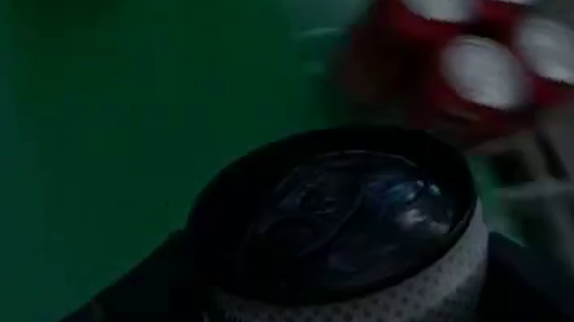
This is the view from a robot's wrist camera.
If this photo were turned upside down, which would then appear lower in it: the red cans @ (471, 48) or the white-and-silver soda can @ (347, 301)? the red cans
Would the white-and-silver soda can @ (347, 301) lead if the red cans @ (471, 48) and the white-and-silver soda can @ (347, 301) got reeled in toward the camera together? yes
Pulled directly away from the camera, would the red cans @ (471, 48) lead the way ahead of the white-and-silver soda can @ (347, 301)? yes
If someone slid the red cans @ (471, 48) farther out on the gripper's same side, would it move right or left as seen by the camera? right
Which side of the white-and-silver soda can @ (347, 301), right or left in the camera view, faces away from the red cans @ (471, 48)? left
